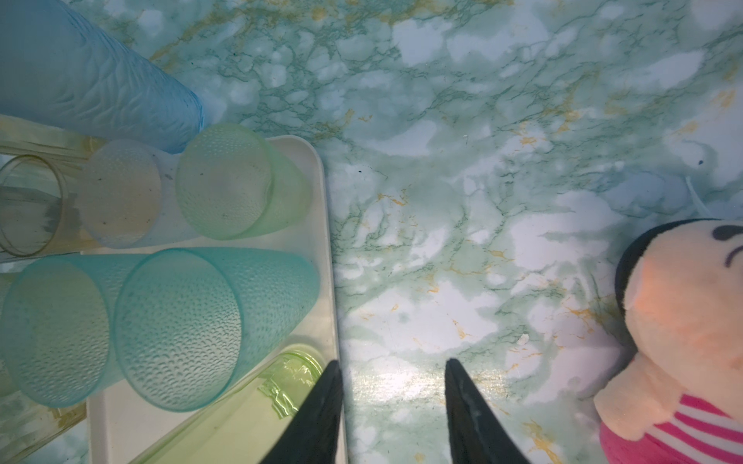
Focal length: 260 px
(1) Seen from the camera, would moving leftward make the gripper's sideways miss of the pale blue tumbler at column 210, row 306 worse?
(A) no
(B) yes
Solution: A
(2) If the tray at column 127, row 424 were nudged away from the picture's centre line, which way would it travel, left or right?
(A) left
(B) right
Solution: A
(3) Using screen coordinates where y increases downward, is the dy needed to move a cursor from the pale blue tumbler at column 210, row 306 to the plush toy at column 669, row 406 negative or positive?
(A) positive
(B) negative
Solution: A
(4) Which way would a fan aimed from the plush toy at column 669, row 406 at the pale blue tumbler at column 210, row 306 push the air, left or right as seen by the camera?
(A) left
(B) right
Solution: A
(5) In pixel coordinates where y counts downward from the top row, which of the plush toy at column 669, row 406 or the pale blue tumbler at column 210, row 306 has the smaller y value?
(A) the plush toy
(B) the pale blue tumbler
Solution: B
